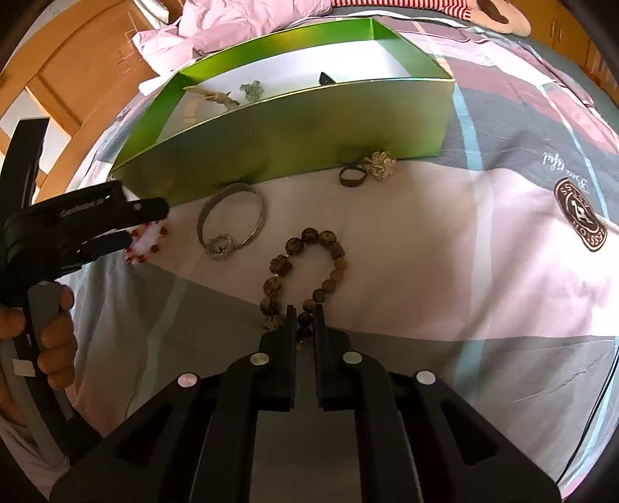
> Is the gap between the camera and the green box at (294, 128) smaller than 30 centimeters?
Yes
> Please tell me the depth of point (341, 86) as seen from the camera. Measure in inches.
4.4 inches, roughly.
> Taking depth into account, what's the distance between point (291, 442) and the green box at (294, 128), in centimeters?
Looks like 19.5 centimeters.
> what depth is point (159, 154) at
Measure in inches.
It's about 5.7 inches away.
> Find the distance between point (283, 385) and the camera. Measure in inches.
It's about 2.7 inches away.
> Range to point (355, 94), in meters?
About 0.117 meters from the camera.
